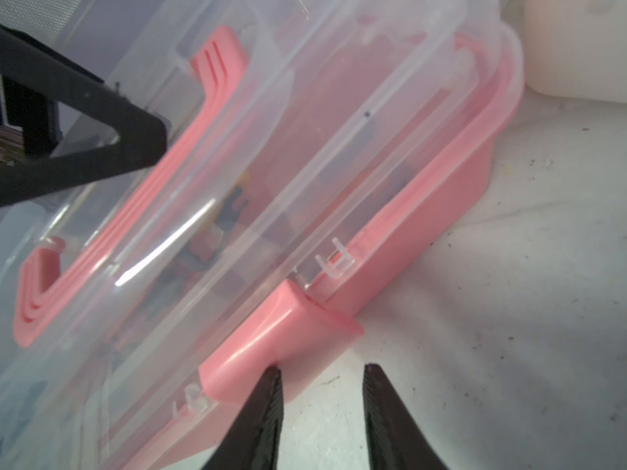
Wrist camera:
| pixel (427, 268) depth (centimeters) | 15 |
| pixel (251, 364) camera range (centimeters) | 9 |
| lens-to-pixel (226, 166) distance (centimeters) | 7 |
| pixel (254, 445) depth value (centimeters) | 6 |
